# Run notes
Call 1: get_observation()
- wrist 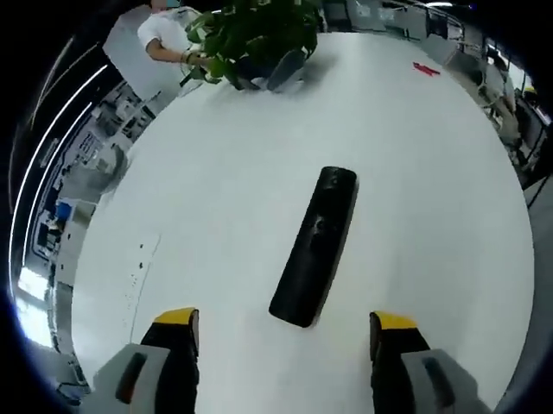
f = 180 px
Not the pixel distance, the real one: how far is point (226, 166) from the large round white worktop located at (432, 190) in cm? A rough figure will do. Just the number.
28
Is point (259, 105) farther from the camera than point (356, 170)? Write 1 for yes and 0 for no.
1
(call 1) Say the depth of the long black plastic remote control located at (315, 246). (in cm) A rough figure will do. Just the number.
15
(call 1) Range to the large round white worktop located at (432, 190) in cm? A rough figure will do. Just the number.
16
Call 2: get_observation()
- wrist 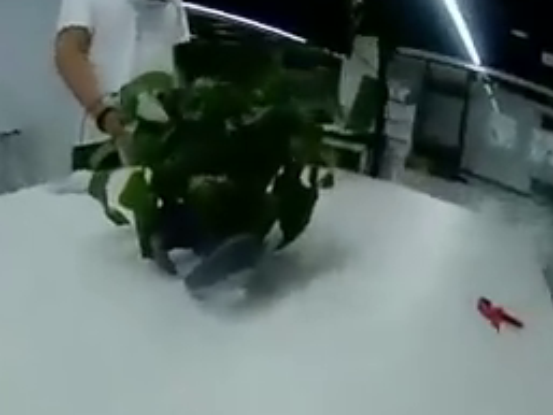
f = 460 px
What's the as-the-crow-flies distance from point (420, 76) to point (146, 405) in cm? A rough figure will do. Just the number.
602
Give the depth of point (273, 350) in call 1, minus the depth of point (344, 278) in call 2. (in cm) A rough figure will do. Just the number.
-57
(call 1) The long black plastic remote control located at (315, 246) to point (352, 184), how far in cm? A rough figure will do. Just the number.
8
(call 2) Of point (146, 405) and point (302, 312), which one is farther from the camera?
point (302, 312)
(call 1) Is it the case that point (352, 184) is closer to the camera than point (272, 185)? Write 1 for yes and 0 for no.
1
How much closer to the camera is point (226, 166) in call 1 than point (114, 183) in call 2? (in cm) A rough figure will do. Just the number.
41
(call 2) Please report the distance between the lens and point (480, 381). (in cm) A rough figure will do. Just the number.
49
